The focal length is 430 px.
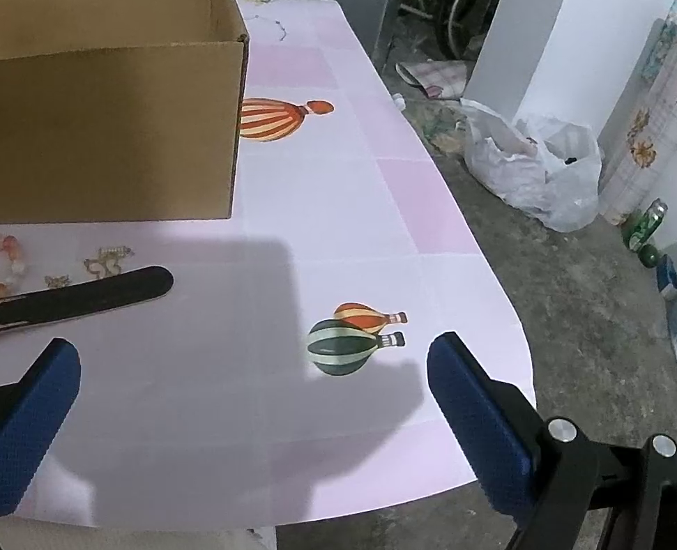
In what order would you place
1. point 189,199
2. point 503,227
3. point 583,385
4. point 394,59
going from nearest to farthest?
point 189,199, point 583,385, point 503,227, point 394,59

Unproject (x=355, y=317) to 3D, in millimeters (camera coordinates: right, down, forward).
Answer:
(10, 23, 229)

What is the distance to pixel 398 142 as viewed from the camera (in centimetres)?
33.5

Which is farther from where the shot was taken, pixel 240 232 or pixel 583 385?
pixel 583 385

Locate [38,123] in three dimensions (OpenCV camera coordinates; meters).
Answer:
(-0.139, -0.070, 0.157)

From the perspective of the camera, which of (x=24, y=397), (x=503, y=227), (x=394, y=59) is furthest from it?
(x=394, y=59)

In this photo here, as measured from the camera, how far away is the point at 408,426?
199 millimetres

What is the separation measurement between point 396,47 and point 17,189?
167.8cm

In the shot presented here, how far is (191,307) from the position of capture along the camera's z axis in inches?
8.19

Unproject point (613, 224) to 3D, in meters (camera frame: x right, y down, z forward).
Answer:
(0.947, -0.135, 1.237)

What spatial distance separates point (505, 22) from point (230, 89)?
4.285ft

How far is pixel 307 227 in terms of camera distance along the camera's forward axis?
0.258 metres

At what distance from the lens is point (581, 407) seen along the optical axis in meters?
0.812

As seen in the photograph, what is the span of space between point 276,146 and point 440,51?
1.541m

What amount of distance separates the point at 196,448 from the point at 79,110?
16.2 cm

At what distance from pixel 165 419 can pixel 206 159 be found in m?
0.129

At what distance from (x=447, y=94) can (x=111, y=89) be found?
145.5cm

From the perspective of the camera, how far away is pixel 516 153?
3.615 feet

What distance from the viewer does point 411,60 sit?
151.5 cm

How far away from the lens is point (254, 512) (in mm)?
160

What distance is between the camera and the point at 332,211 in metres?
0.271

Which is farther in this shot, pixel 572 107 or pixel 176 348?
pixel 572 107

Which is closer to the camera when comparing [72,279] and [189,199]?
[72,279]
